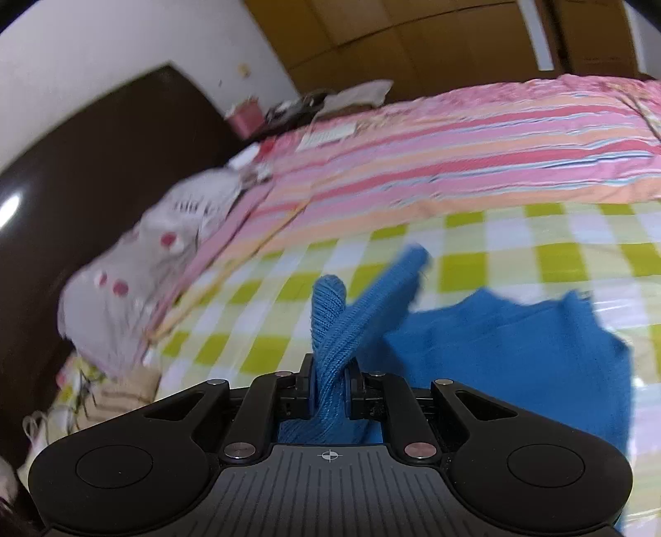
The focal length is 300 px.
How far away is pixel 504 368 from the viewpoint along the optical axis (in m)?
0.211

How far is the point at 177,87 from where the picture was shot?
1.000 metres

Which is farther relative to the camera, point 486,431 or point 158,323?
point 158,323

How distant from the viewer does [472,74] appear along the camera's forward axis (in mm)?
1438

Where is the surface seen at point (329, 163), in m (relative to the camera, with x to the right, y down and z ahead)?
(-0.002, -0.316, 0.755)

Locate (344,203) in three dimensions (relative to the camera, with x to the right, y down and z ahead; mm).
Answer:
(26, -155, 567)

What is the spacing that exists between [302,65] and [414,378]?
2206mm

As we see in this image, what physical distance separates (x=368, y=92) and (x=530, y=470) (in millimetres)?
1398

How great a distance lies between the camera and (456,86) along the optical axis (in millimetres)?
1545

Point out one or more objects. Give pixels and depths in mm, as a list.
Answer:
- pillow [136,273]: 546 mm
- pink striped blanket [475,145]: 500 mm

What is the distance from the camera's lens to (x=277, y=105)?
148.5cm

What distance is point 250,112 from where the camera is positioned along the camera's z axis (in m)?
1.286

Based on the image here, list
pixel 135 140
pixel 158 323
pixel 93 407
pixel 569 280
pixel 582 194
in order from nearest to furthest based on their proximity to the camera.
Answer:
pixel 569 280 < pixel 582 194 < pixel 93 407 < pixel 158 323 < pixel 135 140

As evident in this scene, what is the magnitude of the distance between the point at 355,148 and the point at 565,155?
51.8cm

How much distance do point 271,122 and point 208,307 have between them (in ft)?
3.690

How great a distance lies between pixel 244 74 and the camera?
1486 millimetres

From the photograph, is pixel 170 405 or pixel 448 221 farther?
pixel 448 221

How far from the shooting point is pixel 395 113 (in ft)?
2.781
